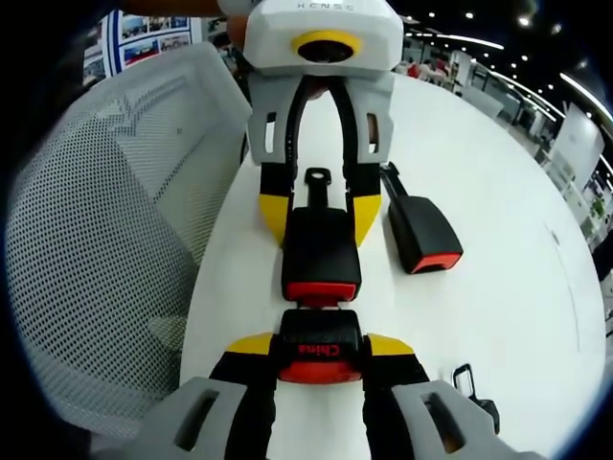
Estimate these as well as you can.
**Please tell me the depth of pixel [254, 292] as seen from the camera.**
roughly 14.9 centimeters

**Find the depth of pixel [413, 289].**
roughly 15.2 centimeters

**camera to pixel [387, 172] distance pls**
roughly 22.9 centimeters

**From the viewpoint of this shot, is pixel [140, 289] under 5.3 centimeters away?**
no

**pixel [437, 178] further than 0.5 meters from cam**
no

